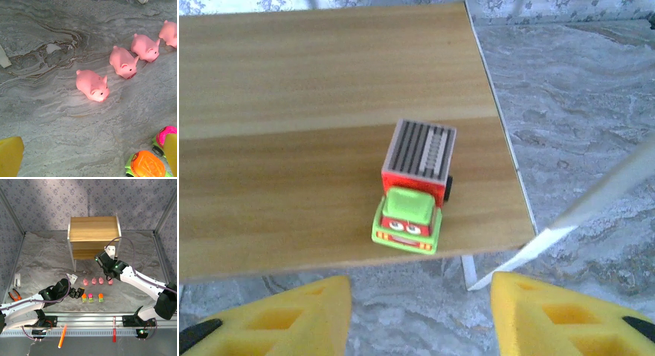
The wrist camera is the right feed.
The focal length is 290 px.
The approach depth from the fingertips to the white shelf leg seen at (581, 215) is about 0.015 m.
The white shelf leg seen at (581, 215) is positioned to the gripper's right.
